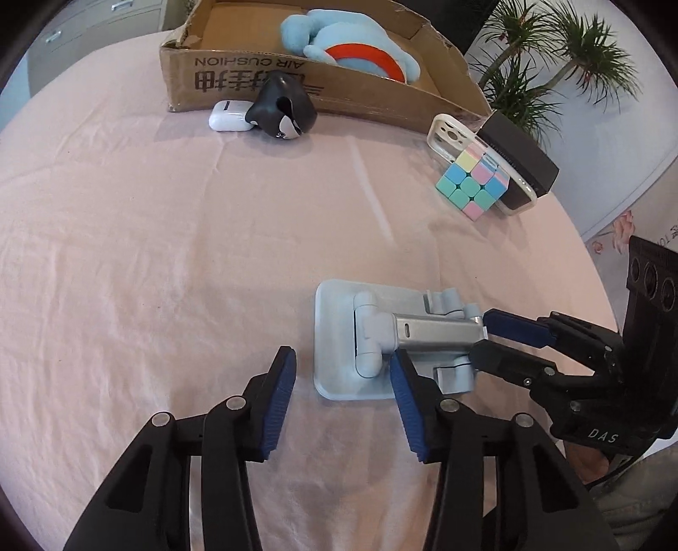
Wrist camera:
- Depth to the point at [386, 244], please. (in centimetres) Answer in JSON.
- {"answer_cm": 18.6}
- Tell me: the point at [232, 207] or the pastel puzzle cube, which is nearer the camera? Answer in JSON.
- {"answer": "point at [232, 207]"}
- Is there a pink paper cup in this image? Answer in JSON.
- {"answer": false}
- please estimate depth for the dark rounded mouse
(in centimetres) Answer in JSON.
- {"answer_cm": 16.7}
